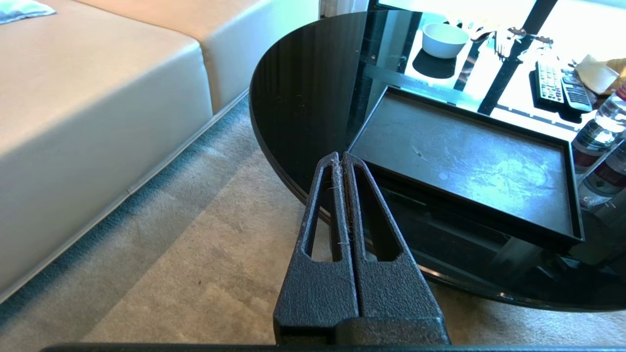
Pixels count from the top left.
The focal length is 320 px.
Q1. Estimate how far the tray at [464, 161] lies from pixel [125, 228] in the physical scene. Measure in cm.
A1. around 90.9 centimetres

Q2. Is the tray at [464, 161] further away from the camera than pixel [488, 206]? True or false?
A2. true

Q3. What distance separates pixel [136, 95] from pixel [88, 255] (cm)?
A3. around 46.6 centimetres

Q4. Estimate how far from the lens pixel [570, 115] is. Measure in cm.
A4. around 67.5 centimetres

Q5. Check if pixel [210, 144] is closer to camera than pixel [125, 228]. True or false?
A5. false

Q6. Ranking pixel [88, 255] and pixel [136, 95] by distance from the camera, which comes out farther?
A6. pixel [88, 255]

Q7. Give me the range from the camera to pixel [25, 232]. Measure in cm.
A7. around 62.9 centimetres

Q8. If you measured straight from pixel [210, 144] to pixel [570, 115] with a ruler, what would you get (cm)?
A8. around 105.9 centimetres

